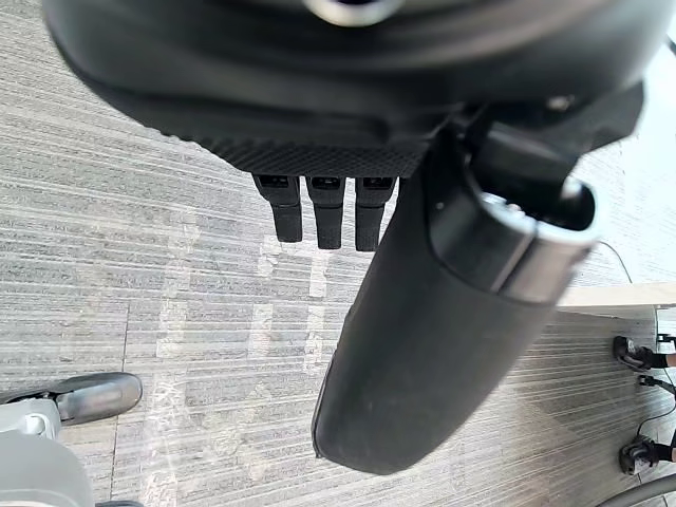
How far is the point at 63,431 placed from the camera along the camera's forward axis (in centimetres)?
48.8

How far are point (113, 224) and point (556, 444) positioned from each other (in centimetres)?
146.4

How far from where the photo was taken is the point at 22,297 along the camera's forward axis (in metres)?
0.455

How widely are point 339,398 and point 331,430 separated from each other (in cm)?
1.2

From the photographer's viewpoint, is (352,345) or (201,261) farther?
(201,261)

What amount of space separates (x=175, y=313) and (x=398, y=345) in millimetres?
595

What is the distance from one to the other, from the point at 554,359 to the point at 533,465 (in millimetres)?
376

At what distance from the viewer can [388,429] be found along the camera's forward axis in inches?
2.83

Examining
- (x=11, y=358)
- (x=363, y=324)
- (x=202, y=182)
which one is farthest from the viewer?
(x=202, y=182)

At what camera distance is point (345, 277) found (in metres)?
0.786

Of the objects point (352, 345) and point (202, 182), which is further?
point (202, 182)

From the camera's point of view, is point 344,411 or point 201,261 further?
point 201,261

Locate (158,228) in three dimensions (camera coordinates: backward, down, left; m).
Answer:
(-0.557, -0.071, 0.344)

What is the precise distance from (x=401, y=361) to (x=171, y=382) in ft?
2.119

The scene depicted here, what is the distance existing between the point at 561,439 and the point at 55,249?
1.538 meters

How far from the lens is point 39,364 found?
457mm

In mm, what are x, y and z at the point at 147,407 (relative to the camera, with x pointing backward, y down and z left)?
(-554, 242, 363)

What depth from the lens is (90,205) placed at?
510 millimetres

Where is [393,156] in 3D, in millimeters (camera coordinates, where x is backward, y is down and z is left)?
(-70, -25, -9)

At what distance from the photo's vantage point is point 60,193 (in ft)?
1.611

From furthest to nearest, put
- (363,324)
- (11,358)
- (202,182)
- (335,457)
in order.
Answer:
(202,182) → (11,358) → (335,457) → (363,324)

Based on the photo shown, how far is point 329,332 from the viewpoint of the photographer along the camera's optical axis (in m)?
0.749

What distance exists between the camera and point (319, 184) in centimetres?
12.2
